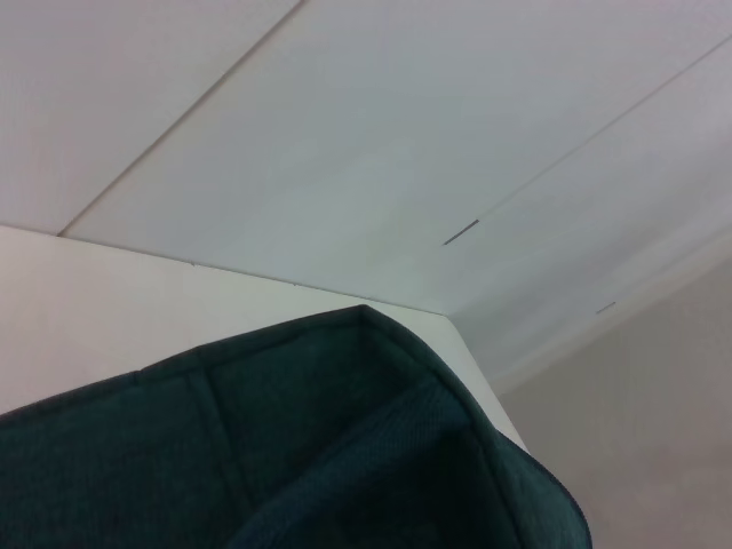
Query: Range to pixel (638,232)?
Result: 99.6 centimeters
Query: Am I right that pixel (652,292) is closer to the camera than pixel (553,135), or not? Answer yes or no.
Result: no
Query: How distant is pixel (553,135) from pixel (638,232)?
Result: 46.0 centimeters
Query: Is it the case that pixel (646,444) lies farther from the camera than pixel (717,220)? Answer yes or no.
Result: yes
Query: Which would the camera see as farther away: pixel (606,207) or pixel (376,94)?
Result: pixel (606,207)
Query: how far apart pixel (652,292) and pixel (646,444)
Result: 39.2 centimeters
